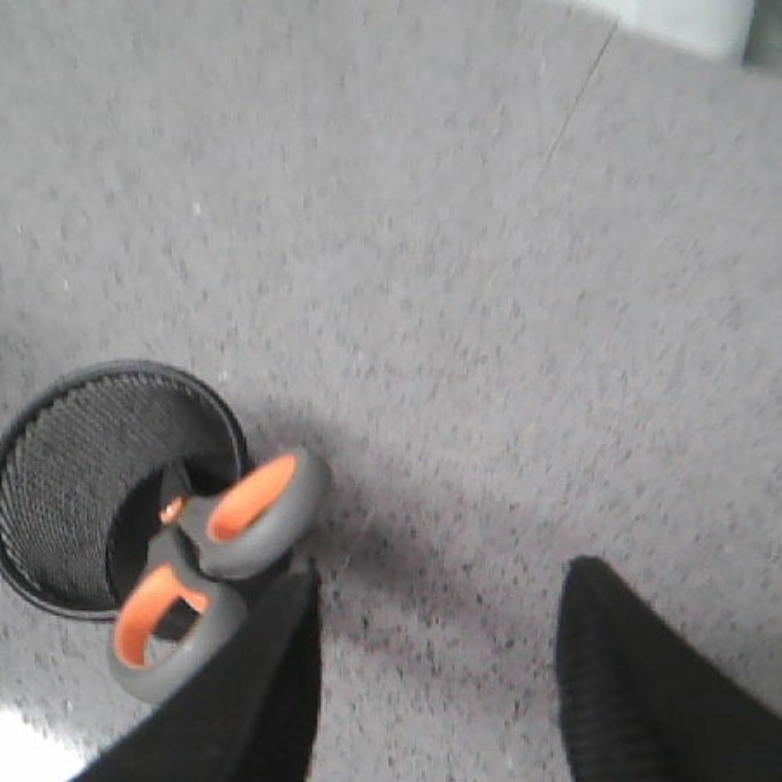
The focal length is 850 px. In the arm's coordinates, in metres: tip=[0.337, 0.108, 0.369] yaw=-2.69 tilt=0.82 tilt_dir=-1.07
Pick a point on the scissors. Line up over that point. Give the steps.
Scissors: pixel (217, 541)
Spot straight below the gripper: (483, 752)
Offset right in the image ≈ -0.066 m
Offset up in the image ≈ 0.045 m
Image right, in the arm's axes = (cos(yaw), sin(yaw)) = (cos(-2.69), sin(-2.69)) = (-0.900, -0.436)
Image up, in the arm's axes = (-sin(yaw), cos(yaw)) = (0.436, -0.900)
Move = offset right · image right + offset up · image up = -0.066 · (-0.900, -0.436) + 0.045 · (0.436, -0.900) = (0.079, -0.012) m
Target = tip + move = (0.337, 0.108) + (0.079, -0.012) = (0.416, 0.096) m
Distance to move = √(0.079² + (-0.012)²) = 0.080 m
Lined up to begin with (within 0.02 m)? 0.080 ≥ 0.02, so no
